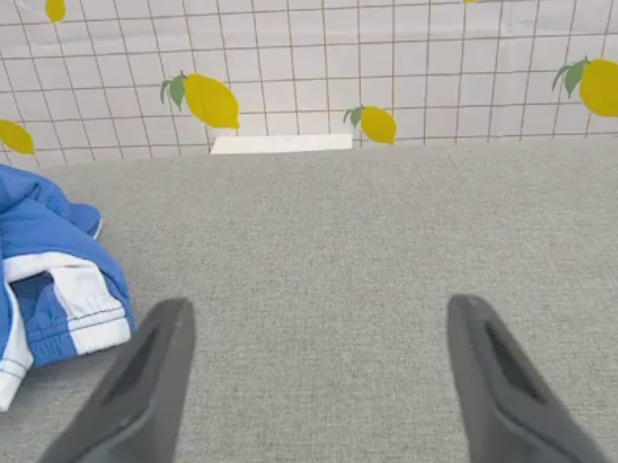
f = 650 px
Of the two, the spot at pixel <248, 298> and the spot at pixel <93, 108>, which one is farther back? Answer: the spot at pixel <93, 108>
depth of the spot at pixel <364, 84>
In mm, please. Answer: 967mm
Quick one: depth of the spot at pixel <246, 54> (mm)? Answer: 951mm
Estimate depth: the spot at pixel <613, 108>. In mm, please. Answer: 968mm
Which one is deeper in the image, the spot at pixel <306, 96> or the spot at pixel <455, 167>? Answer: the spot at pixel <306, 96>
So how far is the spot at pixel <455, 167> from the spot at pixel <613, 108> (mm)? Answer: 635mm
